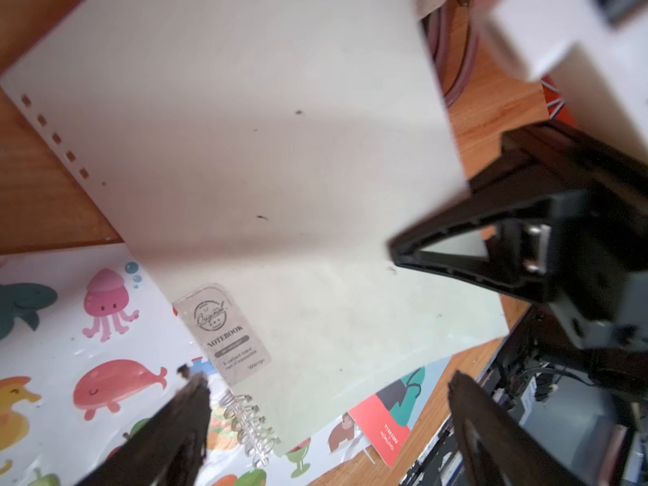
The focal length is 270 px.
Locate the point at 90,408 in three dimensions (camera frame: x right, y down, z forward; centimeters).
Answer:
(-12.7, 8.4, 14.8)

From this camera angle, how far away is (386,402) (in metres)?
0.257

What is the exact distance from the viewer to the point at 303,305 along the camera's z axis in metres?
0.161

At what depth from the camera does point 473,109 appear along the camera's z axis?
356mm

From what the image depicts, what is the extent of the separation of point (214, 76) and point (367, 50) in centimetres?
6.6

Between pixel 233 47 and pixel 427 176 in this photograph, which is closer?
pixel 233 47

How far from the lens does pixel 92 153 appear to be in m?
0.142

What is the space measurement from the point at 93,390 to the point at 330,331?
0.134m

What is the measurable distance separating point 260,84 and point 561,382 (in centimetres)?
62.0

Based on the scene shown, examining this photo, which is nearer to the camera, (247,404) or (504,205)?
(504,205)

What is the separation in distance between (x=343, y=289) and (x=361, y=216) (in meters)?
0.042

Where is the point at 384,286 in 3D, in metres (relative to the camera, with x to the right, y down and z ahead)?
(0.035, 0.023, 0.157)

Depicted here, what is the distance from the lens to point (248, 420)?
0.192 metres

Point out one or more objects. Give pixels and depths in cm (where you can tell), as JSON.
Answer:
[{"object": "wire coil", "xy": [250, 420]}, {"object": "printed label", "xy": [224, 332], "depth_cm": 17.3}]

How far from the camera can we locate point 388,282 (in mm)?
156

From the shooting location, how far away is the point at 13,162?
13.8cm

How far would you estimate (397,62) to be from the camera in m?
0.114
